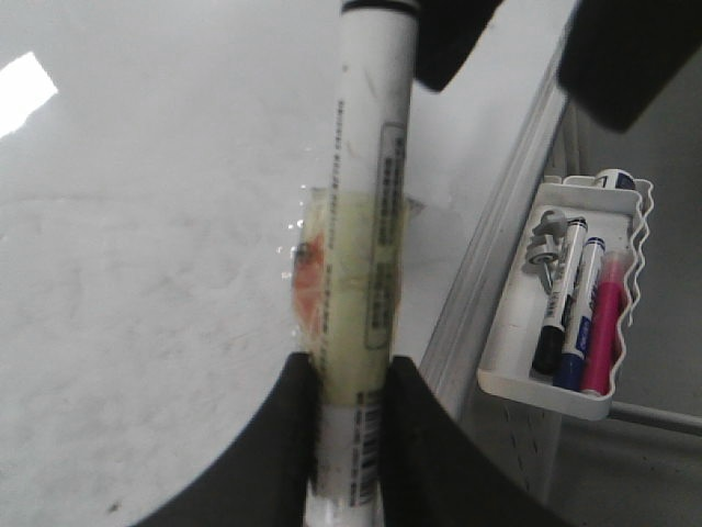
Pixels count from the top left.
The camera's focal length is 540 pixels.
(1) Could you tell me how far apart the small white tray located at (514, 379) and the spot at (592, 335) really are?
Solution: 6.8 centimetres
(2) What is the true 3D distance from the spot at (117, 380) to the spot at (92, 479)?
Solution: 2.5 centimetres
(3) Which lies at the greater depth: the small white tray located at (514, 379) or the spot at (145, 41)?
Solution: the small white tray located at (514, 379)
(4) how far apart the spot at (121, 114) and the spot at (145, 41)
Solution: 3.6 centimetres
(5) Taking the spot at (590, 105) as the reference, how far behind it is the spot at (592, 335) in depth?
Solution: 27.7 centimetres
(6) depth from camera for the spot at (553, 66)
Solution: 34.3 centimetres
(7) What's the depth of the spot at (121, 114) in this frame?
Solution: 18.7 centimetres
(8) Can you tell how far the spot at (117, 380) is from the camera?
Solution: 15.1 centimetres
